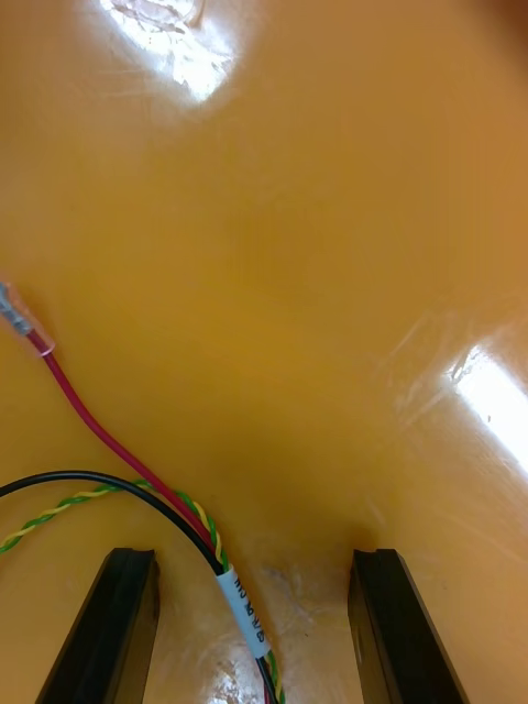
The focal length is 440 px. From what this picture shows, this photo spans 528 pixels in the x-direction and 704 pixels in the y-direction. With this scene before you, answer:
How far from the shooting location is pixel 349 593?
0.338ft

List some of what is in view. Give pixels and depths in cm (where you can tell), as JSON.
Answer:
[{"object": "red cable", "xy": [87, 413]}, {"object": "white printed sleeve", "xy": [241, 612], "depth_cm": 10.0}, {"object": "black cable", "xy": [113, 481]}]

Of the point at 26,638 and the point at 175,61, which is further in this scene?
the point at 26,638

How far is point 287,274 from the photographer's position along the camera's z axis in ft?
0.300

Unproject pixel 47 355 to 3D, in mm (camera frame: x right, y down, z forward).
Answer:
(-45, 1, 93)

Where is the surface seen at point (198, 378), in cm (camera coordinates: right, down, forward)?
(-1.2, 0.6, 9.5)

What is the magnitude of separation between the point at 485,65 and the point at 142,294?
0.083 metres

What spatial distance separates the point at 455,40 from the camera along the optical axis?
0.277ft

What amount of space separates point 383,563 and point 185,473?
4.7 cm

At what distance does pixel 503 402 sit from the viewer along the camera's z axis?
3.80 inches

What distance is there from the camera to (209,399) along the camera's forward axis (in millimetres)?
96

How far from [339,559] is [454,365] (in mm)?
53

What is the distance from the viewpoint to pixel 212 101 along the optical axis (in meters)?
0.086

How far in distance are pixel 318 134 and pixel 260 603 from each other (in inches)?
4.20

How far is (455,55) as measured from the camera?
0.279 ft

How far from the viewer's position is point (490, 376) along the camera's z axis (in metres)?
0.096

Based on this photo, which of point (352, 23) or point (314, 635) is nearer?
point (352, 23)
